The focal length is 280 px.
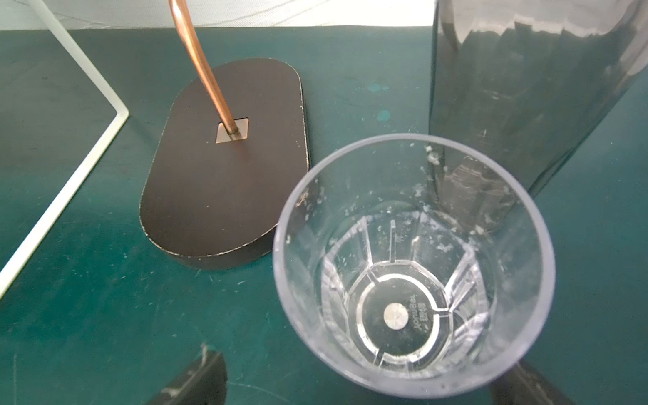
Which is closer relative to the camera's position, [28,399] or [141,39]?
[28,399]

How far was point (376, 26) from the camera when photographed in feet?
1.24

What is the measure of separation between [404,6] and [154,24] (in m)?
0.37

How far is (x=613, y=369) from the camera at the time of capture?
12.7 centimetres

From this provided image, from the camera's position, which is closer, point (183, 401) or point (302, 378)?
point (183, 401)

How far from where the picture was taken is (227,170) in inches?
8.65

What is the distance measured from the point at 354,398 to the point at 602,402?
4.72 inches

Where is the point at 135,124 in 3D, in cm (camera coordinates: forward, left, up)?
(30.8, 19.2, 7.4)

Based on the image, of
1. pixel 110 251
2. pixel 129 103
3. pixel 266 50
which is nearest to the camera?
pixel 110 251

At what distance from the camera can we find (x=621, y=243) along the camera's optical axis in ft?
0.53

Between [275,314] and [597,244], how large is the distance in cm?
20.8

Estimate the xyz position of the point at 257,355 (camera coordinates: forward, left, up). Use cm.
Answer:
(15.9, 3.7, -8.1)

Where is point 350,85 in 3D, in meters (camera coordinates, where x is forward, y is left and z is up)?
(0.299, -0.029, 0.114)

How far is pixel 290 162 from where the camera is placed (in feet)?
0.71

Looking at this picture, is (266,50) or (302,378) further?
(266,50)

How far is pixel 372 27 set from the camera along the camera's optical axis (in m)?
0.38

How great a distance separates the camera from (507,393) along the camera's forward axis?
0.245 feet

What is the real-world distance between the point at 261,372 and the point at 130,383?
0.239ft

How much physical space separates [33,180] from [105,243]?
0.403ft

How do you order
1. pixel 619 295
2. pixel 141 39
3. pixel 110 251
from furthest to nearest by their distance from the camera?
pixel 141 39
pixel 110 251
pixel 619 295

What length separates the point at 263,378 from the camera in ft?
0.50

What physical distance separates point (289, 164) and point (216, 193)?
56mm

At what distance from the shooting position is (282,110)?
25.4 centimetres
